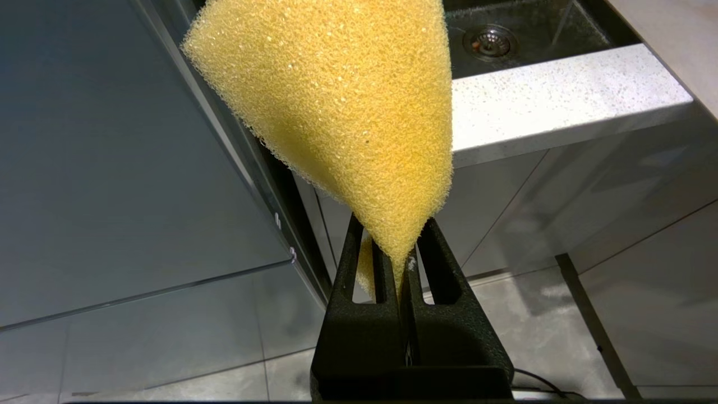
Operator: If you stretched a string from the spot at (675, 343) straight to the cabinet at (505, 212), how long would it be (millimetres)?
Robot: 550 mm.
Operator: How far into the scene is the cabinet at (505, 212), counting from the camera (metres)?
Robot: 0.626 m.
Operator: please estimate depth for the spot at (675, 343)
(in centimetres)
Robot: 78.7 cm.
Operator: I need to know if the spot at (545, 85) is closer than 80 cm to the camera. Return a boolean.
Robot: True
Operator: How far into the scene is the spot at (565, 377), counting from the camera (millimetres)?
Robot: 1034 mm.
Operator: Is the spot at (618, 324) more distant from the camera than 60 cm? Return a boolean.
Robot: True
